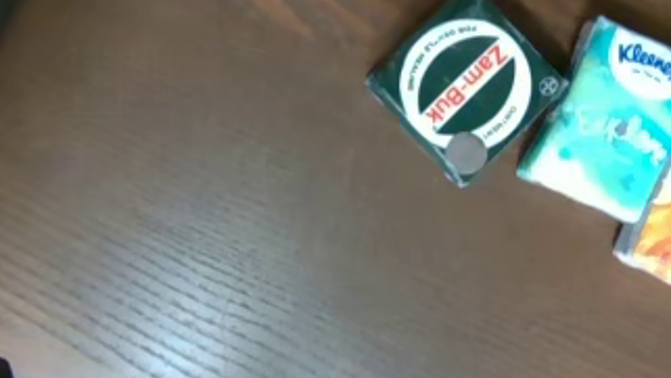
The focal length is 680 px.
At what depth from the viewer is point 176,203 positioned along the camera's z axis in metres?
0.316

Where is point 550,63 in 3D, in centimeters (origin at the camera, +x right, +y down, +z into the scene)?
(9.8, -5.7, 30.6)

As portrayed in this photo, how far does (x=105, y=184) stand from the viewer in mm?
316

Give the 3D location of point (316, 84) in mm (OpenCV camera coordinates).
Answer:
(-9, -48, 309)

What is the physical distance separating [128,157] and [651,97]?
23.0cm

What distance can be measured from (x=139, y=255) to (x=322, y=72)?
12.1cm

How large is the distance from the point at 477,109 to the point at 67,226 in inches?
7.66

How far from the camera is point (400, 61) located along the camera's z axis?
0.283 meters

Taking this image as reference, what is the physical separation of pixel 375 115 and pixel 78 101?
0.137 m

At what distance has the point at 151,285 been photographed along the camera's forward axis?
0.320 metres

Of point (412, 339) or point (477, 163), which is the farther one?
point (412, 339)

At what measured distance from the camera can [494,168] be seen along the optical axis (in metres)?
0.311

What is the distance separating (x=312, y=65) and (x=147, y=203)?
100 mm

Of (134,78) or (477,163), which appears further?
(134,78)

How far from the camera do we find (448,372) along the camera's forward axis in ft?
1.057

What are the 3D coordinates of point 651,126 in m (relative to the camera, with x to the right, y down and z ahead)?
(0.130, -0.026, 0.278)

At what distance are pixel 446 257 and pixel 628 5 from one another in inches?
5.57

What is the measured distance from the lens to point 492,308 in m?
0.318

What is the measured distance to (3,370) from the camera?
0.098 metres

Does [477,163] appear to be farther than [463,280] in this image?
No

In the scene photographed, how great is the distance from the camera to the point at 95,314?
1.058ft
